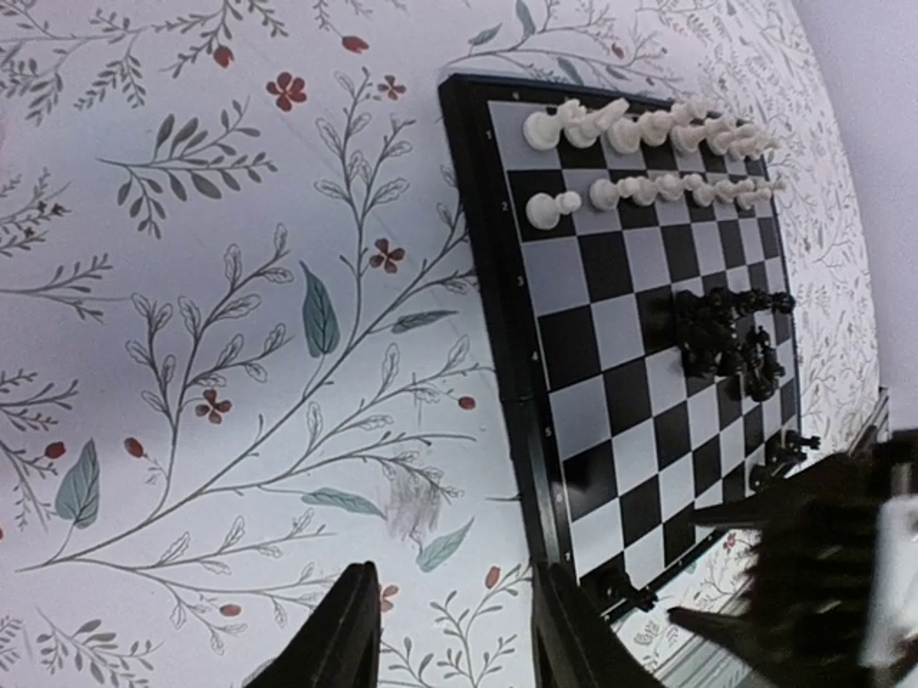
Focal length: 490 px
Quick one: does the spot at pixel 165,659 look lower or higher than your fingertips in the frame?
lower
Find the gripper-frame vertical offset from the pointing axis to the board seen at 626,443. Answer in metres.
0.056 m down
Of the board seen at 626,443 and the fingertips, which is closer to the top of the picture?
the board seen at 626,443
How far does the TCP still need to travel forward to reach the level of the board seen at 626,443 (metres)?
about 0.119 m
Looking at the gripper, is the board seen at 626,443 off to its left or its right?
right
